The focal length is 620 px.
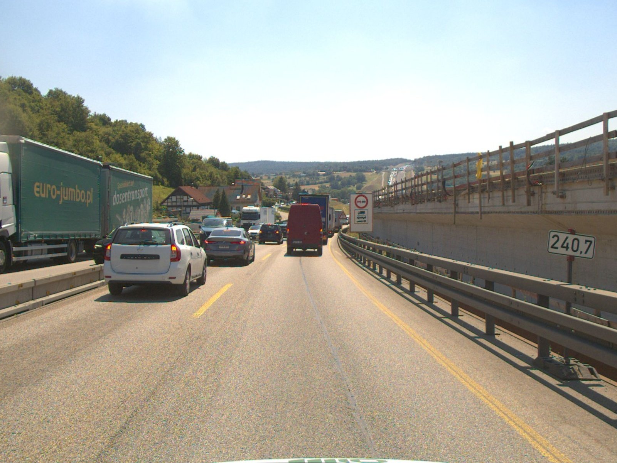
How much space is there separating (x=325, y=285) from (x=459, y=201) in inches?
555

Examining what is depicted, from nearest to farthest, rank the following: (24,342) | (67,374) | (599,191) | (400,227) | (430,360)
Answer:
(67,374), (430,360), (24,342), (599,191), (400,227)

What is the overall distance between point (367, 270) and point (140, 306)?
39.2 feet

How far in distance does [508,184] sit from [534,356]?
15379mm

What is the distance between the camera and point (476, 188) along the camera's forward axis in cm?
2591

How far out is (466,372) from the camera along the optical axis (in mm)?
6755

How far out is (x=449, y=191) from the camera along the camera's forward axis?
99.9 ft

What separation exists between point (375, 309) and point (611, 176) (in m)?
7.29

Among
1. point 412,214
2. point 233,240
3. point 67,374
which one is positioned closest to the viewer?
point 67,374

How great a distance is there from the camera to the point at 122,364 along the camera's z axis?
7.00m

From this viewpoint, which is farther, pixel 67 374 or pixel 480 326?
pixel 480 326

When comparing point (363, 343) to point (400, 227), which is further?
point (400, 227)

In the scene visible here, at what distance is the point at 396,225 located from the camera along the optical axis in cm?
5600

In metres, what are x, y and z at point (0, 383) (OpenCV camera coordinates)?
(-2.99, 1.40, 6.03)

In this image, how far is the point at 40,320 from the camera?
10.0 meters

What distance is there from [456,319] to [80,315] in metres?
6.41

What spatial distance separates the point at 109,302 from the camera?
39.8 ft

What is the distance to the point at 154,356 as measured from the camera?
23.9ft

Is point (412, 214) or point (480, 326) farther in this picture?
point (412, 214)

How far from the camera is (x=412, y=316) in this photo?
1096 centimetres

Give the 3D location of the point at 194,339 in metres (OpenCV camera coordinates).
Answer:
(-1.55, 1.40, 8.48)

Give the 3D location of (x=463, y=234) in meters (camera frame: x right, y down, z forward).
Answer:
(7.92, 0.17, 31.91)

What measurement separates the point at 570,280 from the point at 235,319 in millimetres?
13257
